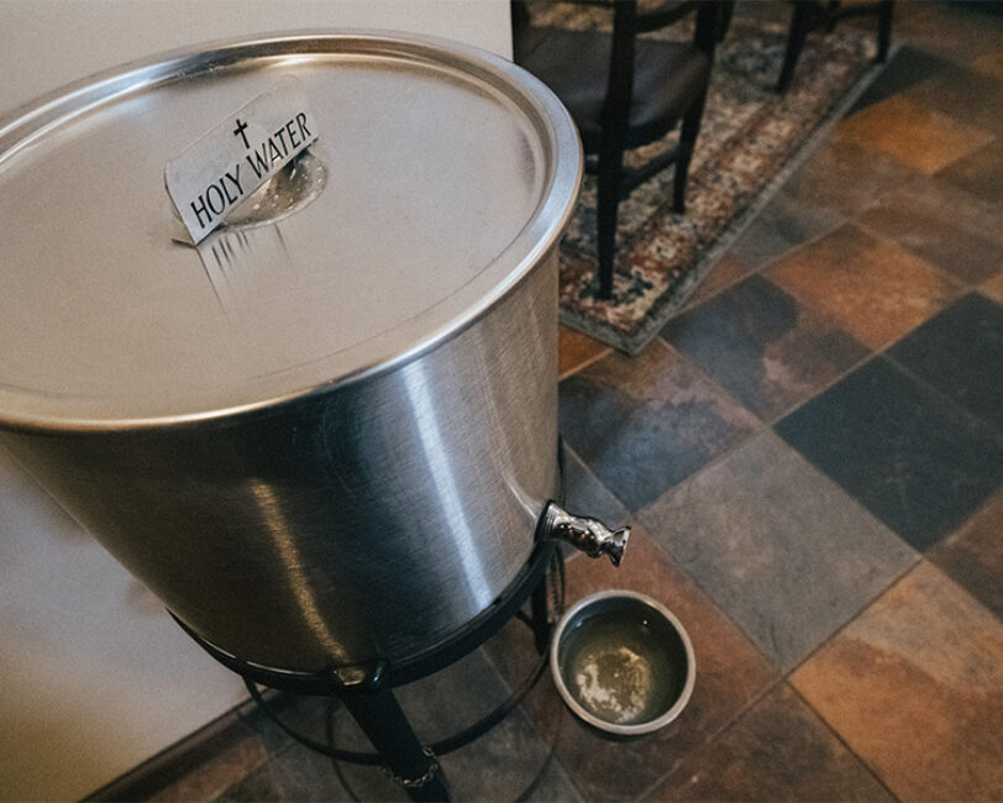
> What's the distance to the chair leg at column 608, row 216 from the camera position?
(a) 5.6 ft (b) 1.4 ft (c) 0.7 ft (d) 2.8 ft
a
> Point column 977, row 346 vs the holy water label: is the first one farther from the camera?
(a) No (b) Yes
b
> how far away is the chair seat from the camera in this shot
(a) 5.3 ft (b) 21.2 ft (c) 10.6 ft (d) 2.6 ft
a
> How far is the chair seat at column 591, row 79 located from the holy water label at column 239, row 156?
(a) 5.4 ft (b) 2.5 ft (c) 1.7 ft (d) 3.7 ft
d
